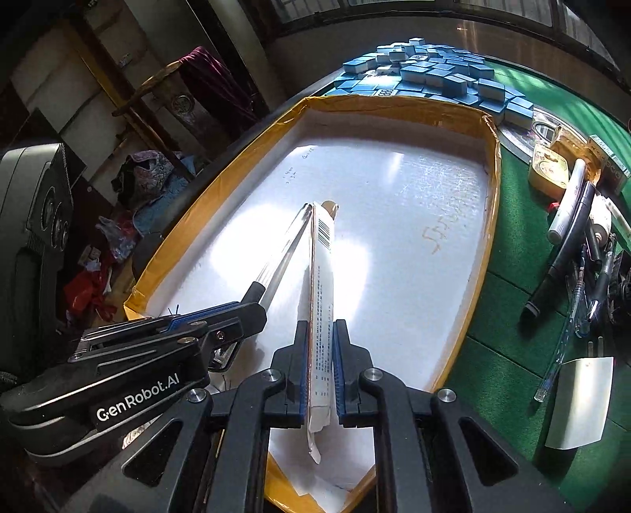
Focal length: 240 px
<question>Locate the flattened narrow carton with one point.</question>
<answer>column 322, row 284</answer>
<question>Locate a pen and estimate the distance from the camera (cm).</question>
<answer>column 282, row 252, 16.9 centimeters</answer>
